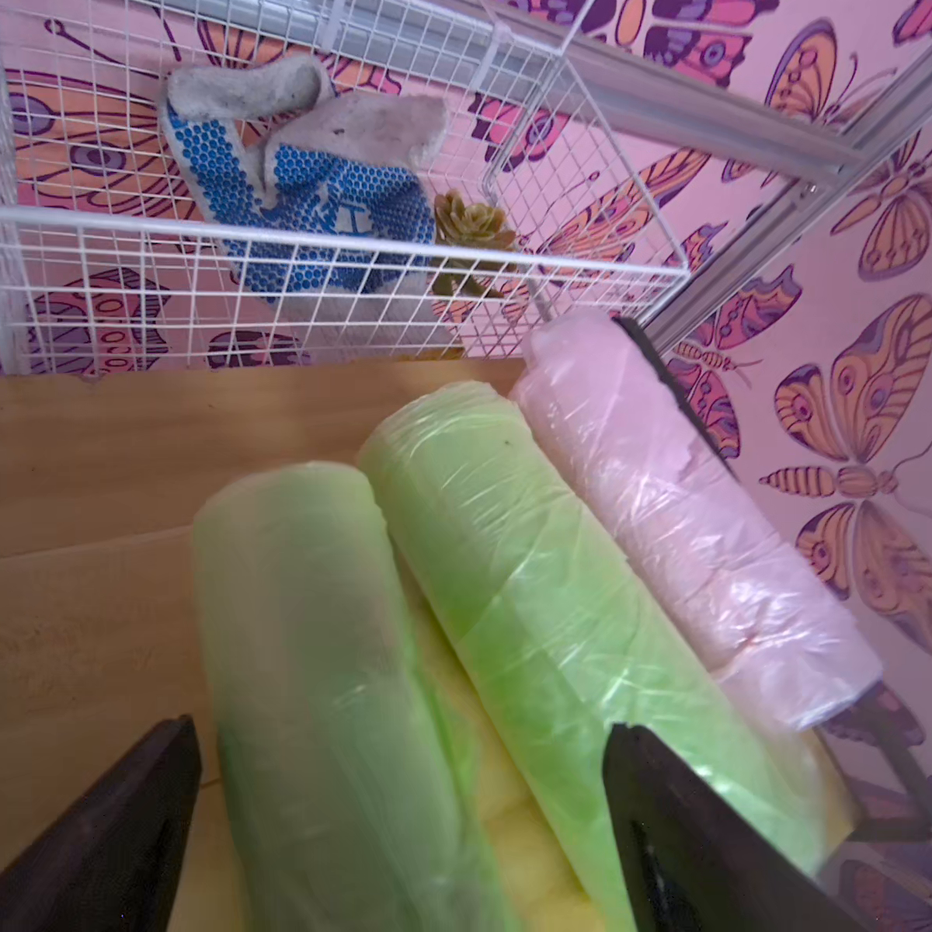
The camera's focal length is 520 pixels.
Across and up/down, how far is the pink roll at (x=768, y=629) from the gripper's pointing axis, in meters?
0.10 m right, then 0.02 m down
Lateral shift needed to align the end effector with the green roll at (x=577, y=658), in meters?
0.04 m right
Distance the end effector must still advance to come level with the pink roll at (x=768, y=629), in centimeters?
5 cm
